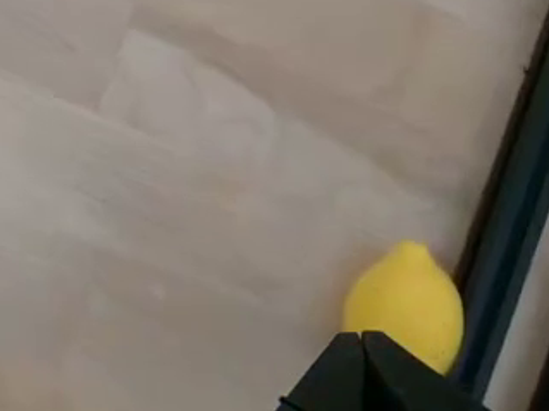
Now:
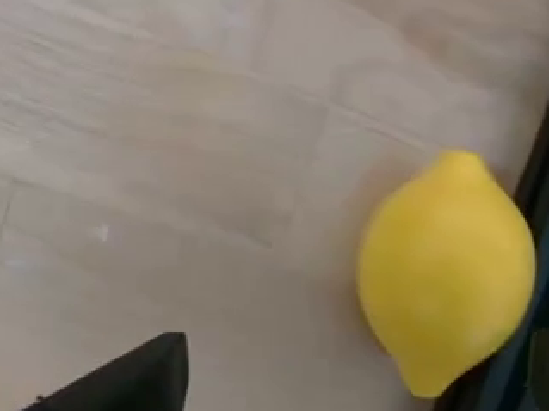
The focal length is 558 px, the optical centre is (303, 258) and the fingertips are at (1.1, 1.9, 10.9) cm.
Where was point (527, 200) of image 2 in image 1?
[463, 276]
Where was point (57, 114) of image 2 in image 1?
[136, 210]
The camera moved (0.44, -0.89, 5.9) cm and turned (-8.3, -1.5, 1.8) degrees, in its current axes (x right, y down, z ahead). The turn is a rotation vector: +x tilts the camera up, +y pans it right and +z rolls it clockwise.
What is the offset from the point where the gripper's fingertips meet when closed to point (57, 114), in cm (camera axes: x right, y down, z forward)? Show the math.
Same point in image 1: (136, 210)
Lens distortion: small
Without the rotation = (136, 210) rotated by (8.3, 1.5, -1.8) degrees = (146, 133)
Disparity in x = 146 - 57 = 89 px
Pixels from centre = 146 - 303 = -157 px
Depth = (focal length * move right - pixels from centre * move ahead) / disparity = (558 * 0.44 - (-157) * 5.9) / 89 = (245.52 - (-926.3)) / 89 = 1171.82 / 89 = 13.2 cm
Right of the camera = (x - centre x) * depth / focal length = (57 - 303) * 13.2 / 558 = -5.8 cm
Down from the camera = (y - centre y) * depth / focal length = (114 - 258) * 13.2 / 558 = -3.4 cm
Offset = (right, down, depth) - fingertips = (-5.8, -3.4, 13.2) - (1.1, 1.9, 10.9) = (-6.9, -5.3, 2.3) cm
If I closed now, would that point be between the fingertips? no
